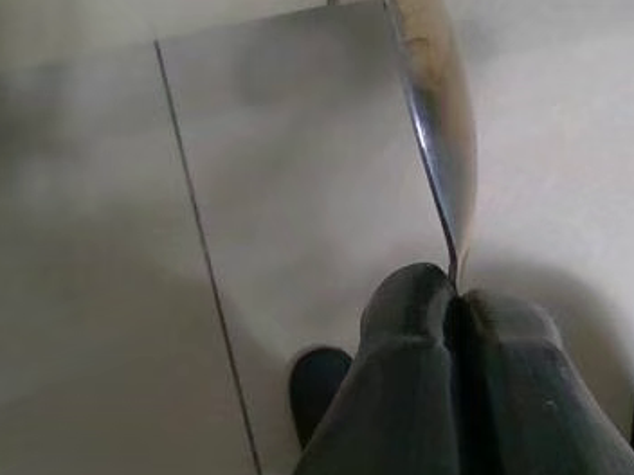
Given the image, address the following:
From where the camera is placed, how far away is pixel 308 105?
65.9 centimetres

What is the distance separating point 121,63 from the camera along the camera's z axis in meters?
0.67

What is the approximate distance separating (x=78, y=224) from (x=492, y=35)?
16.17 inches

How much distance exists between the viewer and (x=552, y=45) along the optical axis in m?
0.67

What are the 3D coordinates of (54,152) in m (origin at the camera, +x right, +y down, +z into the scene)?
(-0.230, -0.075, 0.669)

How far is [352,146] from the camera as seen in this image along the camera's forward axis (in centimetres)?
65.8

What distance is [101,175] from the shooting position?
0.67 metres

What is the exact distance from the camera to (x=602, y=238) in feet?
2.18

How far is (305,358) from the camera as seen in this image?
661mm

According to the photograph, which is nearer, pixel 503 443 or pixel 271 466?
pixel 503 443

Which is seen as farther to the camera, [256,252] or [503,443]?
[256,252]

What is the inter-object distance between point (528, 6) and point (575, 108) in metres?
0.10

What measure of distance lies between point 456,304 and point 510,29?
2.057 ft

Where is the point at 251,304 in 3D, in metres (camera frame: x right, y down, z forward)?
(-0.058, 0.062, 0.666)

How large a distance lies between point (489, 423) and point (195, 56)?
63.9 centimetres

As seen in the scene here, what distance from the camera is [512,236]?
666 mm
